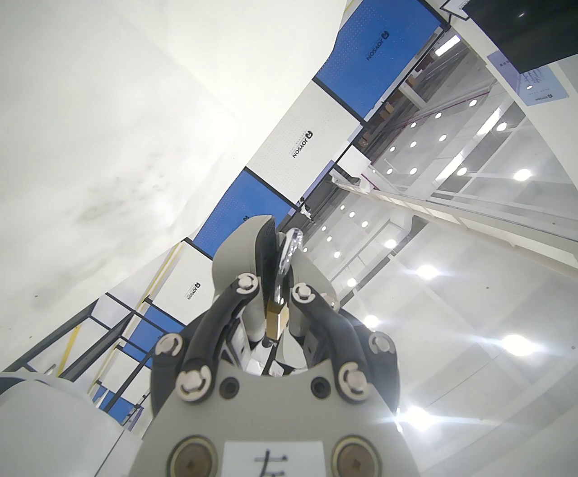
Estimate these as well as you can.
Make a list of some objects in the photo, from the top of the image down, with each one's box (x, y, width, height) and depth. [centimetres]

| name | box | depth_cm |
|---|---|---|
| blue partition panel | [316, 0, 124, 117] | 240.4 |
| white partition panel | [248, 82, 111, 120] | 284.8 |
| blue partition panel | [193, 170, 98, 87] | 320.8 |
| white partition panel | [154, 244, 60, 81] | 378.7 |
| blue partition panel | [123, 306, 60, 62] | 382.2 |
| white partition panel | [101, 352, 38, 41] | 405.0 |

